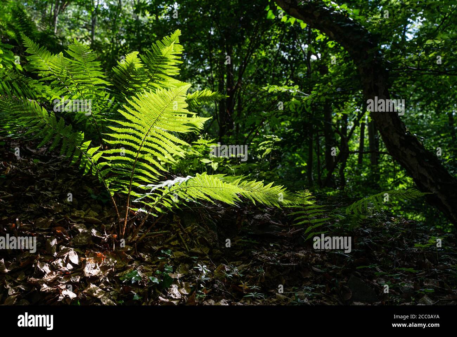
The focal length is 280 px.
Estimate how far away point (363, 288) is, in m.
1.854
